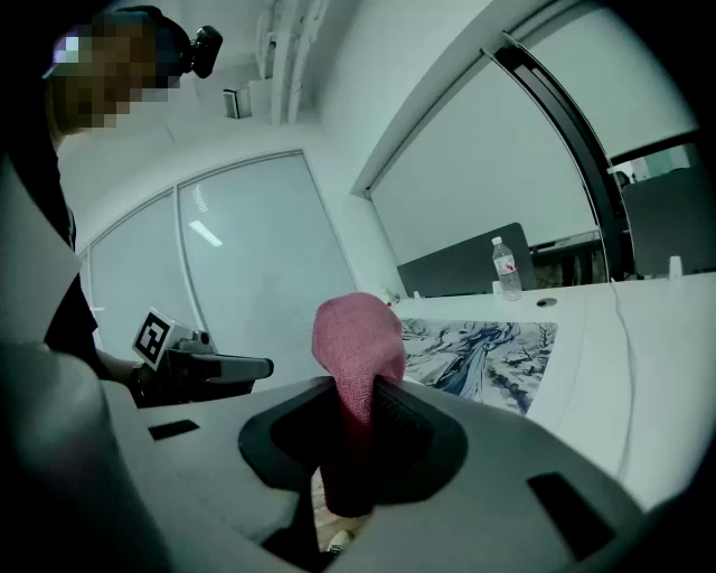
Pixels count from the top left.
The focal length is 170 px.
<question>Report the depth value at the spot at (285, 255).</question>
<answer>Measured from the camera, the spot at (285, 255) is 121.9 centimetres away.</answer>
<question>Taking the spot at (316, 364) as the closer one, how much farther is the spot at (392, 274)?</question>
<answer>From the viewpoint, the spot at (392, 274) is farther than the spot at (316, 364) by approximately 24.0 centimetres.</answer>
<question>The spot at (314, 266): how much farther than the cloth at (358, 341)?</question>
<answer>Along the viewing axis, the spot at (314, 266) lies beyond the cloth at (358, 341) by 117.7 centimetres.</answer>
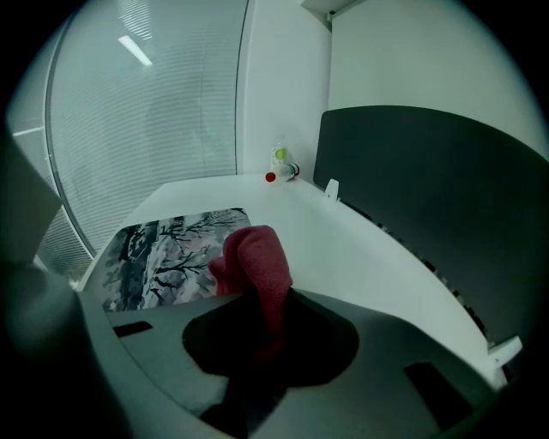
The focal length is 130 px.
<question>Report the depth value at the cloth at (254, 261).</question>
<answer>Measured from the camera, the cloth at (254, 261) is 10.8 centimetres away.</answer>
<question>The spot at (190, 114): how much farther than the spot at (171, 277)?</question>
<answer>Along the viewing axis, the spot at (190, 114) lies beyond the spot at (171, 277) by 27.2 centimetres.</answer>
